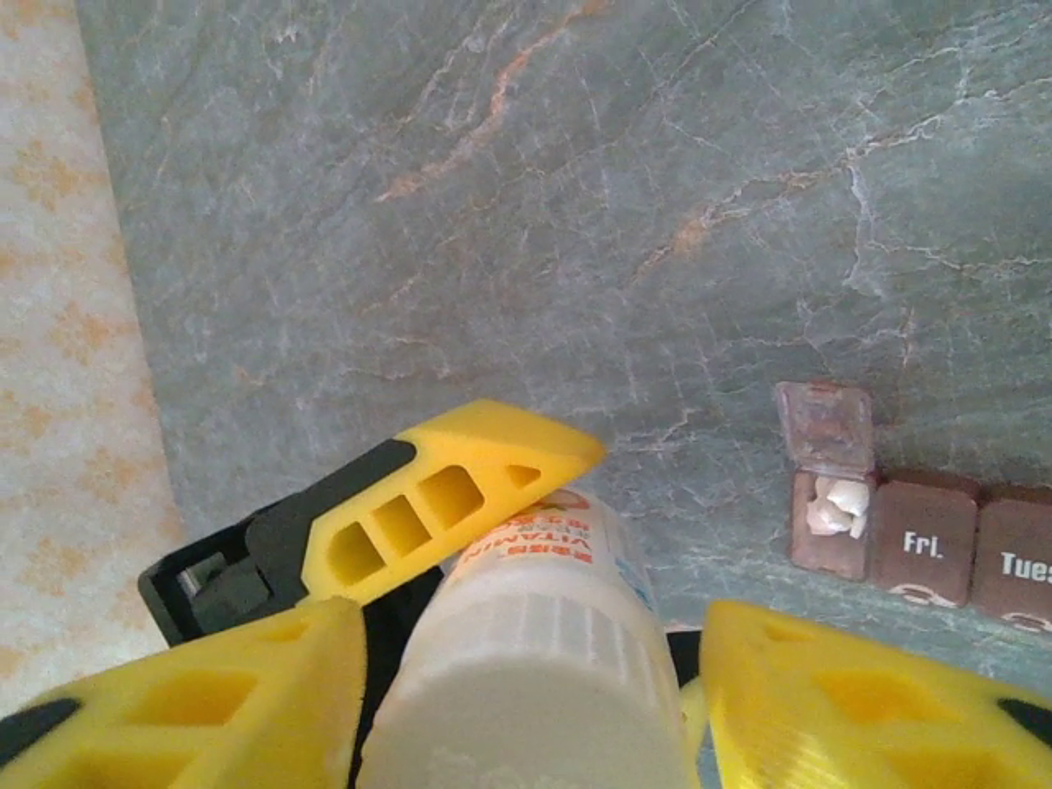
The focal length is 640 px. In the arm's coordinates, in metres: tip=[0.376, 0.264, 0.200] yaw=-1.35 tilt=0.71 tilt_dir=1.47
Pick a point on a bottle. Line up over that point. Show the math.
Bottle: pixel (526, 658)
Going straight down, the gripper lands at: (535, 630)
Offset right in the picture ≈ 0.009 m
Offset up in the picture ≈ 0.008 m (measured parallel to the ground, though from here the point appears below the landing spot)
Picture right, in the arm's axes = (cos(yaw), sin(yaw)) = (cos(-1.35), sin(-1.35)) = (0.219, -0.976)
Picture up, in the arm's axes = (-sin(yaw), cos(yaw)) = (0.976, 0.219)
Move = offset right × picture right + offset up × picture up = 0.009 × (0.219, -0.976) + 0.008 × (0.976, 0.219) = (0.010, -0.007) m
Goal = tip + move = (0.376, 0.264) + (0.010, -0.007) = (0.386, 0.257) m
Length of the move = √(0.010² + (-0.007)²) = 0.012 m
Lined up to begin with (within 0.02 m)? 0.012 < 0.02, so yes
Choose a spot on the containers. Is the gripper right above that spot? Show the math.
Containers: pixel (921, 535)
Going straight down, the gripper lands at: (535, 630)
Offset right in the picture ≈ 0.029 m
Offset up in the picture ≈ -0.038 m (measured parallel to the ground, though from here the point appears above the landing spot)
Picture right, in the arm's axes = (cos(yaw), sin(yaw)) = (cos(-1.35), sin(-1.35)) = (0.219, -0.976)
Picture up, in the arm's axes = (-sin(yaw), cos(yaw)) = (0.976, 0.219)
Move = offset right × picture right + offset up × picture up = 0.029 × (0.219, -0.976) + (-0.038) × (0.976, 0.219) = (-0.031, -0.037) m
Goal = tip + move = (0.376, 0.264) + (-0.031, -0.037) = (0.345, 0.227) m
Length of the move = √((-0.031)² + (-0.037)²) = 0.048 m
Lined up (within 0.02 m)? 0.048 ≥ 0.02, so no
